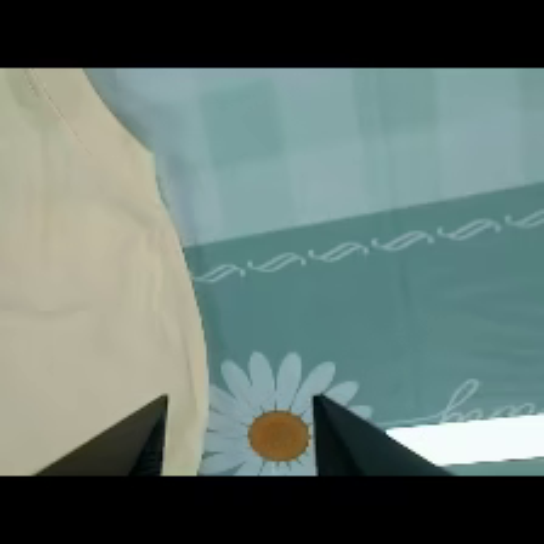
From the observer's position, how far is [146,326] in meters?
0.362

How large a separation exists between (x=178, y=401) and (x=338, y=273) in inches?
5.41

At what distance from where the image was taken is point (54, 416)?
0.393 meters

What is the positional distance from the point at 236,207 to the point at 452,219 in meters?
0.126

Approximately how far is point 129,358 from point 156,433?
0.668ft

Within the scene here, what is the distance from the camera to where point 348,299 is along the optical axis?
34.6 cm

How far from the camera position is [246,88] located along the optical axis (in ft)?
1.017

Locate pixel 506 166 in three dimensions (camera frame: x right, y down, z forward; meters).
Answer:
(0.151, -0.076, 0.312)

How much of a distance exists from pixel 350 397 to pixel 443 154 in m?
0.162

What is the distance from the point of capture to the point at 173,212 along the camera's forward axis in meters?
0.337

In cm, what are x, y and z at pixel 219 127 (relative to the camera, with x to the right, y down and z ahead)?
(-0.9, -10.0, 31.8)

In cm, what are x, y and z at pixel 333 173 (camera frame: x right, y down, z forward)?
(5.6, -7.4, 32.2)

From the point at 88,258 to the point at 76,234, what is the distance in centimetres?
1.7

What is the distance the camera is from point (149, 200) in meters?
0.335

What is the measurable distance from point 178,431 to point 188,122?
200 mm

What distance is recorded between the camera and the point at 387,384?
36.4 cm

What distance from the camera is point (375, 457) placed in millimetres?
142

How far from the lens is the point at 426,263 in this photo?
335 millimetres
